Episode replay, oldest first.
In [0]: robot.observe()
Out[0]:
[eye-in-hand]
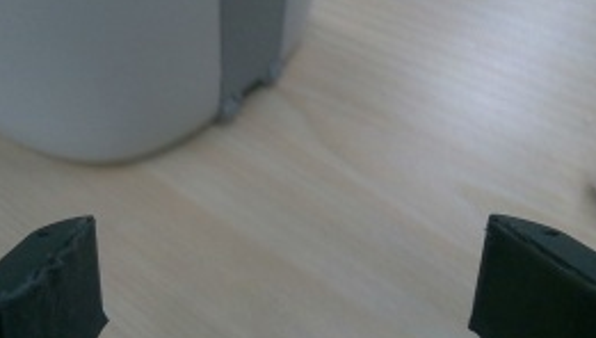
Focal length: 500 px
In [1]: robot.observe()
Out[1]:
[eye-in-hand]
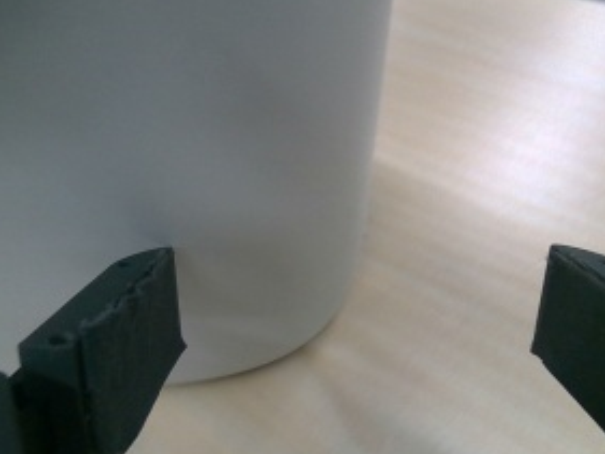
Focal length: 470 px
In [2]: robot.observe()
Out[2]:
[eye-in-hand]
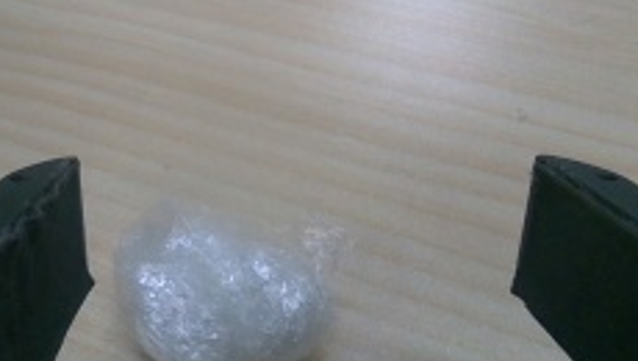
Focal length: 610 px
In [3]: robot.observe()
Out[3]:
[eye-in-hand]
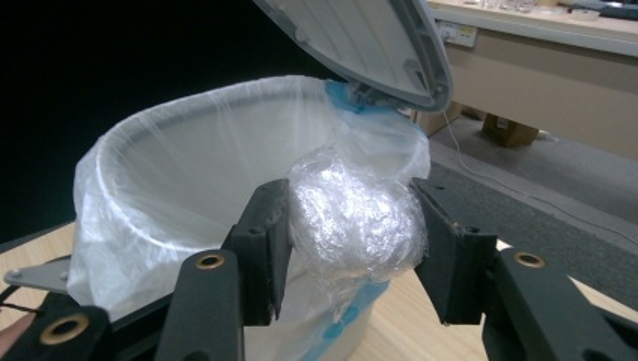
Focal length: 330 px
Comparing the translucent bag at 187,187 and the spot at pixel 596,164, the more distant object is the spot at pixel 596,164.
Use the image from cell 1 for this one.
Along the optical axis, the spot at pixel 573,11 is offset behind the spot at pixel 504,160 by 9 centimetres.
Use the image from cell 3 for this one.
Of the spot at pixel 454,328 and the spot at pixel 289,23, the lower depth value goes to the spot at pixel 289,23.
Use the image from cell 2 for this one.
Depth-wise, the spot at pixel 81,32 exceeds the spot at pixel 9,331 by 13 centimetres.
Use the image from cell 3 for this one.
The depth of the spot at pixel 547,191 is 153 centimetres.
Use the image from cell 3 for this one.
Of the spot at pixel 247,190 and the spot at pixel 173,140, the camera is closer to the spot at pixel 173,140.
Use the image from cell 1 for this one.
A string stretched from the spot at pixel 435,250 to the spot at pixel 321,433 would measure 9 centimetres.
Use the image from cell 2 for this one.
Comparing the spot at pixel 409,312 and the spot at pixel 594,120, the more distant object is the spot at pixel 594,120.
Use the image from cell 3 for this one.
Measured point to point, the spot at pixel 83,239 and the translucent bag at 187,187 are 13 centimetres apart.
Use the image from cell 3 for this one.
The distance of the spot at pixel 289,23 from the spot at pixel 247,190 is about 17 centimetres.
